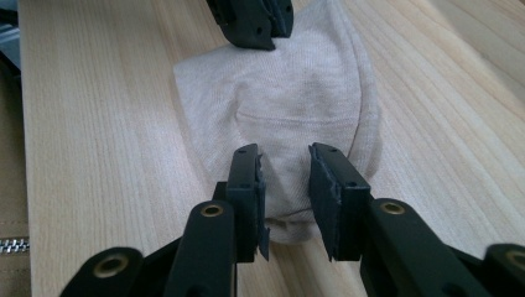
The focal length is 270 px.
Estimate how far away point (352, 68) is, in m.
0.096
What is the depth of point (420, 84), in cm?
13.2
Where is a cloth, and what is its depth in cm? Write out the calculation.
Pixel: (286, 98)
Endpoints: (205, 168), (375, 90)
Apparent size = sqrt((375 - 205)^2 + (168 - 90)^2) = 187 px
Real size ≈ 6.7 cm
Distance = focal length * real size / apparent size = 270 * 6.7 / 187 = 9.7 cm
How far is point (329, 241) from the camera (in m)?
0.074
